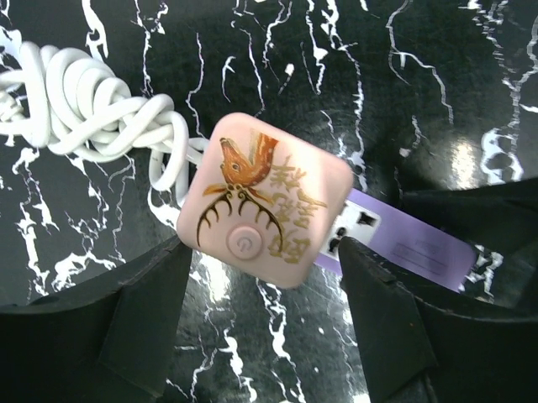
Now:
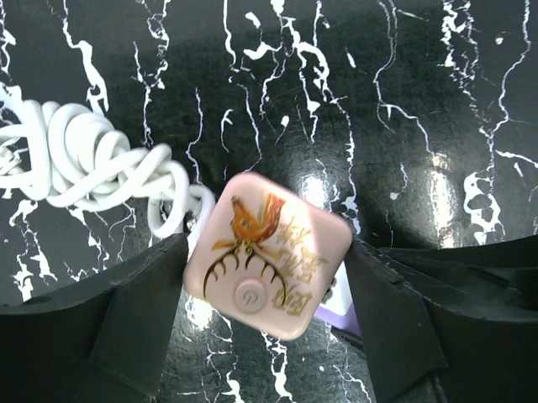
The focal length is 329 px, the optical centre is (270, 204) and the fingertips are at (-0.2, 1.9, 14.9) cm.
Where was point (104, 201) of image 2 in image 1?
[104, 150]
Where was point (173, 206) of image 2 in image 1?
[171, 156]
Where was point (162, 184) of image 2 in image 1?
[161, 134]
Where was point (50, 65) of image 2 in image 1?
[49, 7]
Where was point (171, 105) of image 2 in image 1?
[172, 51]
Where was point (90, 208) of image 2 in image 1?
[90, 158]
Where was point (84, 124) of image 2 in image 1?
[82, 70]
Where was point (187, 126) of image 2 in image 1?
[188, 73]
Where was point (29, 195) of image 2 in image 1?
[30, 142]
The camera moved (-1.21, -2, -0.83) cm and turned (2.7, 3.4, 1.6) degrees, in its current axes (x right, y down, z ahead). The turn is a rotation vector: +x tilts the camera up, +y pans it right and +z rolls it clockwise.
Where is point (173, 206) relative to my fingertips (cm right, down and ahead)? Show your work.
Match in image 1: (171, 156)
Lens distortion: small
Corrected for the turn = (171, 156) rotated by (-2.7, -3.4, -1.6) degrees = (149, 174)
Parallax in y = 174 - 206 = -32 px
Pixels from centre = 174 - 204 = -30 px
Depth = (focal length * move down - pixels from centre * move ahead) / parallax = (329 * (-2) - (-30) * (-0.83)) / (-32) = (-658 - 24.9) / (-32) = -682.9 / (-32) = 21.3 cm
Right of the camera = (x - centre x) * depth / focal length = (173 - 270) * 21.3 / 329 = -6.3 cm
Down from the camera = (y - centre y) * depth / focal length = (206 - 204) * 21.3 / 329 = 0.1 cm
From the fingertips = (right, down, depth) - fingertips = (-6.3, 0.1, 21.3) - (-0.2, 1.9, 14.9) = (-6.1, -1.8, 6.4) cm
If I closed now, would that point be between the fingertips? no
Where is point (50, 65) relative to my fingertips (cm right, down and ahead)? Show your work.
Match in image 1: (49, 7)
Lens distortion: small
Corrected for the turn = (49, 7) rotated by (-2.7, -3.4, -1.6) degrees = (21, 26)
Parallax in y = 26 - 65 = -39 px
Pixels from centre = 26 - 204 = -178 px
Depth = (focal length * move down - pixels from centre * move ahead) / parallax = (329 * (-2) - (-178) * (-0.83)) / (-39) = (-658 - 147.74) / (-39) = -805.74 / (-39) = 20.7 cm
Right of the camera: about -14.0 cm
Down from the camera: about -8.9 cm
From the fingertips = (right, down, depth) - fingertips = (-14.0, -8.9, 20.7) - (-0.2, 1.9, 14.9) = (-13.8, -10.8, 5.8) cm
If I closed now, would that point be between the fingertips? no
